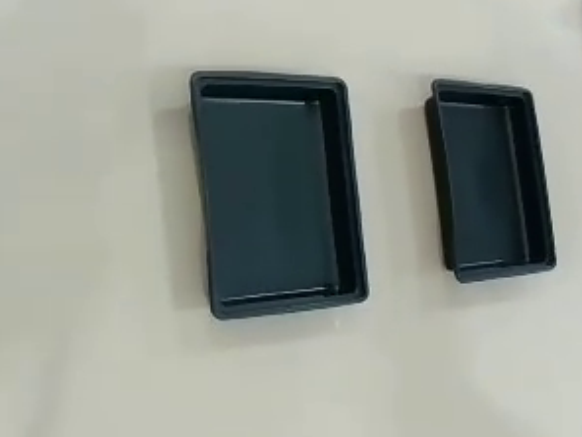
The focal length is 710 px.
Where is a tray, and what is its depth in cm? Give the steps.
Pixel: (274, 132)
Edge pixels: (204, 197), (354, 183)
Size in pixels = sqrt((354 - 204)^2 + (197 - 183)^2) = 151 px
Physical size ≈ 12.8 cm
Depth = focal length * physical size / size in pixels = 710 * 12.8 / 151 = 60.2 cm
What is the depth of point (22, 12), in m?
0.490
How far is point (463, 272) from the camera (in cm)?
63.6
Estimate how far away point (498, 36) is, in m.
0.713
